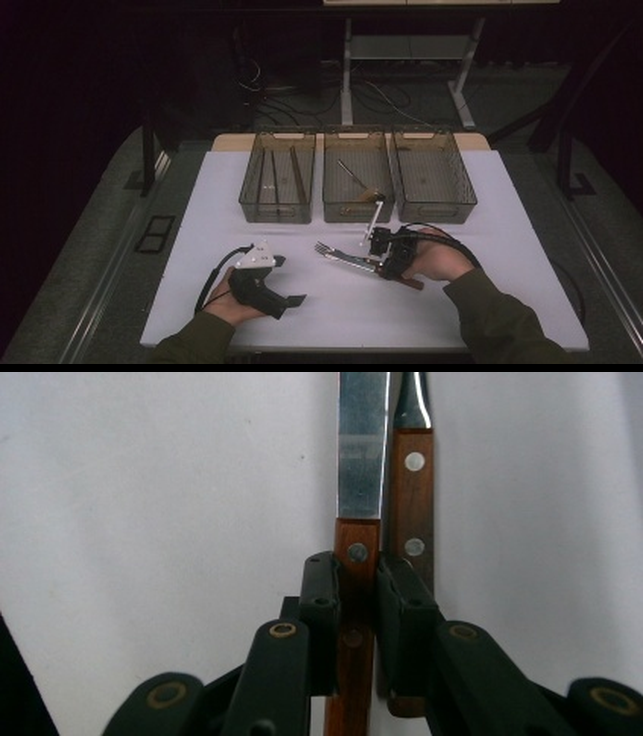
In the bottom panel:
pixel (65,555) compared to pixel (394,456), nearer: pixel (394,456)
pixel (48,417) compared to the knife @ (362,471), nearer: the knife @ (362,471)
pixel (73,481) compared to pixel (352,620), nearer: pixel (352,620)
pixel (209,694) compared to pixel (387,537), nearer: pixel (209,694)
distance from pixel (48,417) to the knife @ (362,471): 110 millimetres
